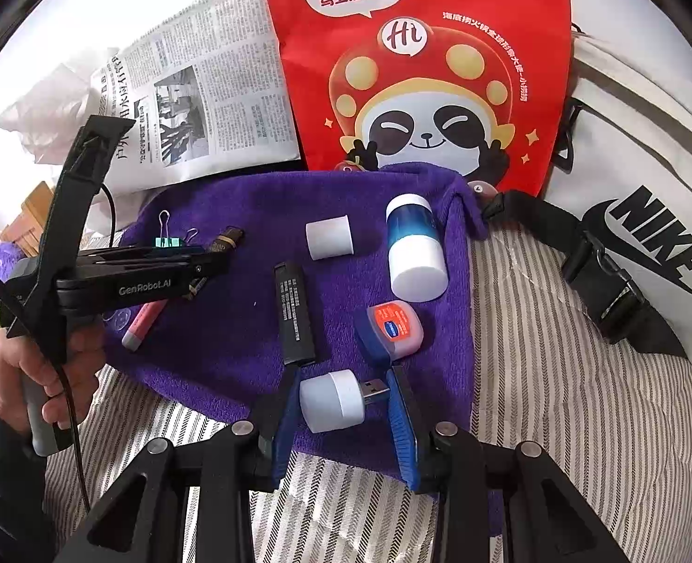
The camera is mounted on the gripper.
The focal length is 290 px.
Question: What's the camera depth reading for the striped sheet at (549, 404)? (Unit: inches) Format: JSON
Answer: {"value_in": 5.1}

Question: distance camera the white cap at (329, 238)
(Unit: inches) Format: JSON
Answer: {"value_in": 7.9}

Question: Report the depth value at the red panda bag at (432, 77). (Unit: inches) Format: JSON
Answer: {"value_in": 6.6}

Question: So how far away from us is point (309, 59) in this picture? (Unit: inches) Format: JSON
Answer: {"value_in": 7.1}

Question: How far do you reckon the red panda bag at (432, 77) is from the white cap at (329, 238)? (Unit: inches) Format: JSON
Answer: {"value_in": 5.8}

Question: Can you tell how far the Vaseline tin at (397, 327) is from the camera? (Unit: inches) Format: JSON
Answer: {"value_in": 6.0}

